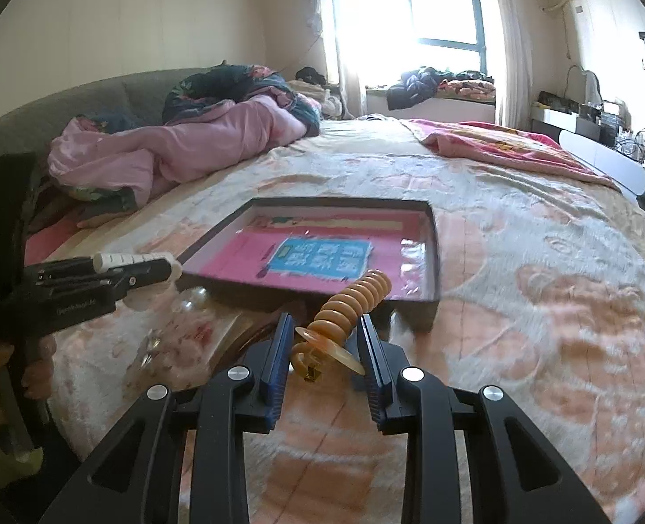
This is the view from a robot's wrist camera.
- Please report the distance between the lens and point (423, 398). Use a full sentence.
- From the viewpoint of this photo, point (423, 398) is 6.3 centimeters away.
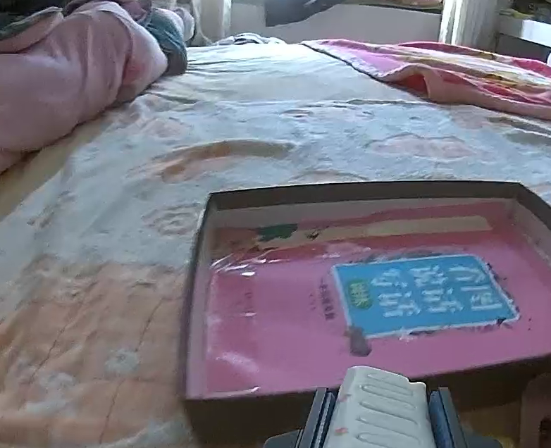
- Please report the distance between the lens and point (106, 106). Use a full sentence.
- From the viewpoint of this photo, point (106, 106) is 78.5 centimeters away.
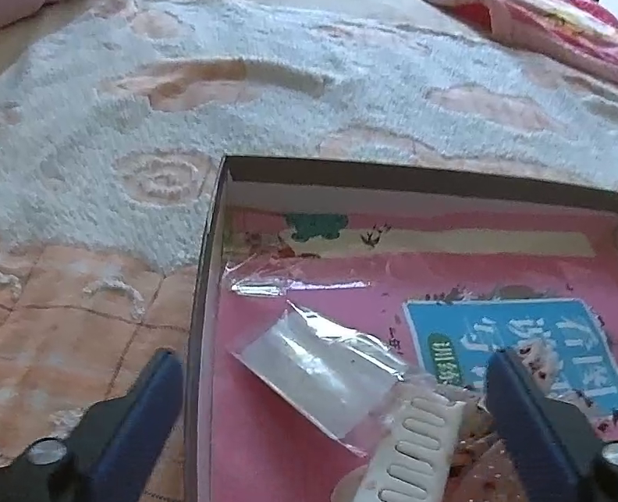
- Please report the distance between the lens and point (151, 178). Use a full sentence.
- From the viewpoint of this photo, point (151, 178) is 30.2 centimeters away.
